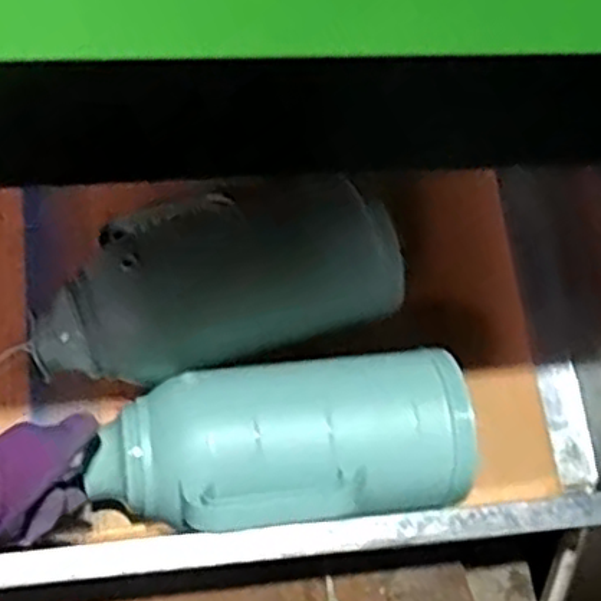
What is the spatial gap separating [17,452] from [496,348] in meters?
0.556

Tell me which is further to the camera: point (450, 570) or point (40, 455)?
point (450, 570)

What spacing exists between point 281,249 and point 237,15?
30.8cm

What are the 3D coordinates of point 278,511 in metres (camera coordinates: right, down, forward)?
(-0.019, 0.178, 0.708)

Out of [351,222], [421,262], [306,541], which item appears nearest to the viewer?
[306,541]

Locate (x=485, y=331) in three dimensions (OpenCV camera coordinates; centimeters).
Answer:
(20.6, 3.5, 94.4)

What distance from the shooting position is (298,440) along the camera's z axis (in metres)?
0.761

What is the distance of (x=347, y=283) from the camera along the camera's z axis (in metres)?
0.814

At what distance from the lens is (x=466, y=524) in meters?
0.739

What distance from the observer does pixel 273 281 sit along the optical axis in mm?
811

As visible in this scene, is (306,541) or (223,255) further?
(223,255)

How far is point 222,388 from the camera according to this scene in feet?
2.548

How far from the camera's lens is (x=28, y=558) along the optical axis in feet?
2.190

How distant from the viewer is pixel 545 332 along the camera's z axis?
0.993 m

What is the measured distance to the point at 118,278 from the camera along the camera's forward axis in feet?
2.619

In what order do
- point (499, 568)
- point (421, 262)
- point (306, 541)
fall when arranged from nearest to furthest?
point (306, 541)
point (421, 262)
point (499, 568)

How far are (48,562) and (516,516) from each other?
403mm

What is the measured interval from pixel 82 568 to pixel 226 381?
0.209 metres

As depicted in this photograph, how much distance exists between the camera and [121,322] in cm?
80.7

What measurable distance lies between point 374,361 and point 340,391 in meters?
0.050

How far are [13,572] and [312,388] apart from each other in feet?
0.995

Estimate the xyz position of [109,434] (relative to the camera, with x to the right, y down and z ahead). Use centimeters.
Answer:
(-17.2, 12.1, 75.8)

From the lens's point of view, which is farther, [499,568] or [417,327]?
[499,568]
